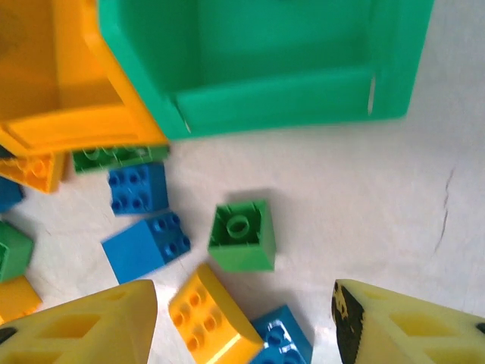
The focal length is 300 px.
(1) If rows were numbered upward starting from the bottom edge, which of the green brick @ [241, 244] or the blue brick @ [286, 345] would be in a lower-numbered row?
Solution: The blue brick.
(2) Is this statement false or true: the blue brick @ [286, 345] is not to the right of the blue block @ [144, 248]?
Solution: False.
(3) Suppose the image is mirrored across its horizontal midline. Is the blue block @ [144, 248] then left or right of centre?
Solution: Left.
